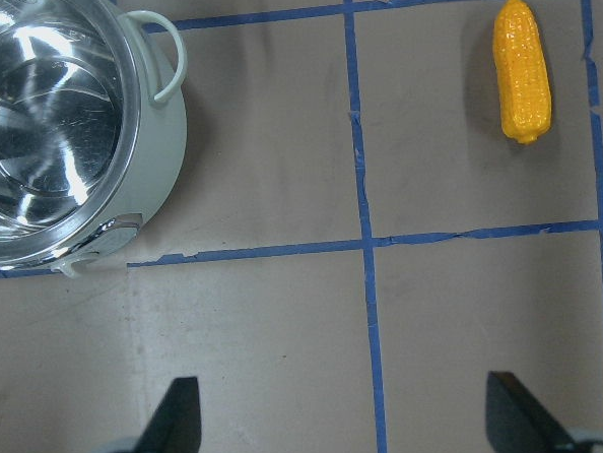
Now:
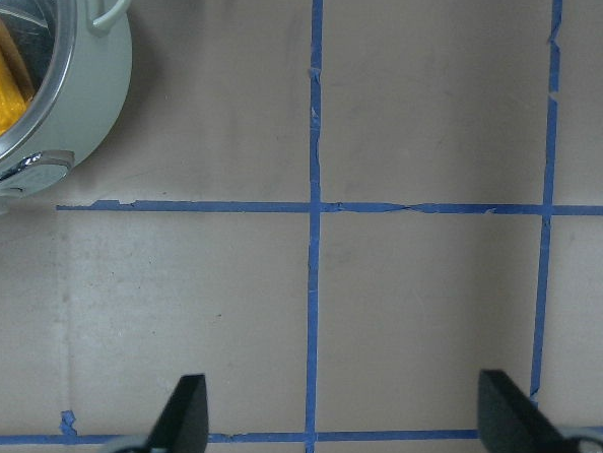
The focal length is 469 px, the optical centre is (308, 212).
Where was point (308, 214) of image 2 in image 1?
[361, 251]
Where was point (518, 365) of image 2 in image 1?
[593, 387]
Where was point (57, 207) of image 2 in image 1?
[127, 265]
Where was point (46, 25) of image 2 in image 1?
[108, 99]
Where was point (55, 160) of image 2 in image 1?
[126, 224]
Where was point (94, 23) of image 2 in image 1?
[155, 98]
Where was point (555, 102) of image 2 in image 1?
[598, 116]
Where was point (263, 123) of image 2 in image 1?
[310, 168]
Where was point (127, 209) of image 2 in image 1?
[191, 261]
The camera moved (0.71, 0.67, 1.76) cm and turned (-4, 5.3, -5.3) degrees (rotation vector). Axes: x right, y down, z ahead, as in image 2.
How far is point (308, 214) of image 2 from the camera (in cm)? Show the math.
Match in image 1: (361, 251)
Lens distortion: small
Corrected for the turn = (361, 251) rotated by (4, -5.3, 5.3) degrees = (315, 221)
Shift in x = 315 - 308 = 7 px, too small to triangulate
Depth ≈ 46.5 cm
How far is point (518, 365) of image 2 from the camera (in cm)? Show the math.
Match in image 1: (593, 387)
Lens distortion: small
Corrected for the turn = (593, 387) rotated by (4, -5.3, 5.3) degrees = (516, 365)
Shift in x = 516 - 518 = -2 px, too small to triangulate
Depth ≈ 49.0 cm
